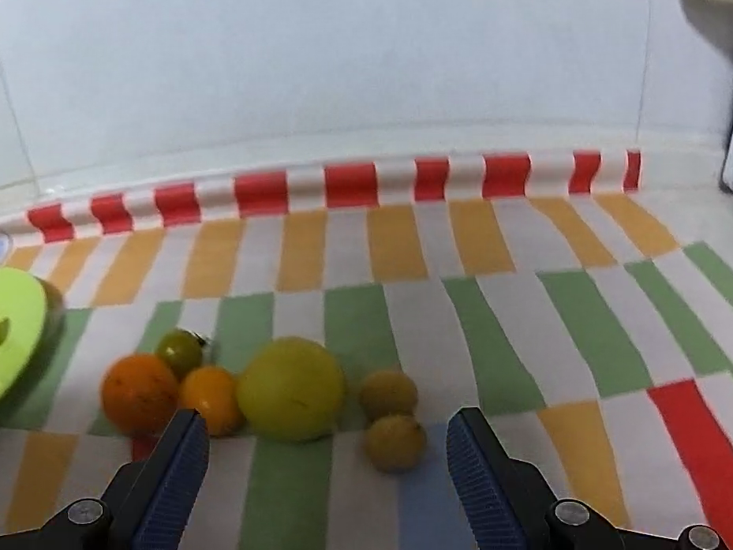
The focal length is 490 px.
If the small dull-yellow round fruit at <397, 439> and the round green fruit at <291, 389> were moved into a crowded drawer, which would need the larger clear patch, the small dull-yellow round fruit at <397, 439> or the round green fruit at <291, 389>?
the round green fruit
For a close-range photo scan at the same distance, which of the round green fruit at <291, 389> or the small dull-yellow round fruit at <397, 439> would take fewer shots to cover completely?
the small dull-yellow round fruit
